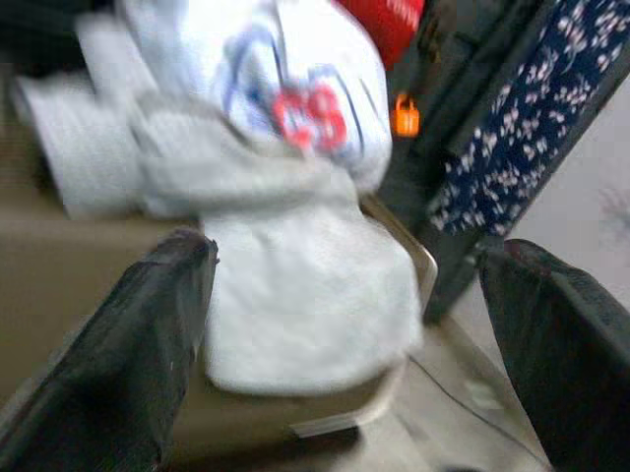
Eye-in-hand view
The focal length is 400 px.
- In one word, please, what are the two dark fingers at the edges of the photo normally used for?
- Gripping
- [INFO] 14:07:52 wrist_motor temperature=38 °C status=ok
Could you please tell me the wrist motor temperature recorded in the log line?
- The recorded wrist motor temperature is 38 °C.
- how much further back is the white plastic bag at (296, 88) compared to the pale cloth at (306, 296)
- about 7.7 cm
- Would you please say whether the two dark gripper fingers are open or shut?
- The gripper fingers are open.
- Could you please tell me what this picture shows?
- It shows a blurry close-up of white fabric on a beige surface, with a printed white bag behind it, dark blue floral material to the right and two dark gripper fingers in the foreground.
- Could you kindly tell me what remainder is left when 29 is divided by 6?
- The remainder is 5.
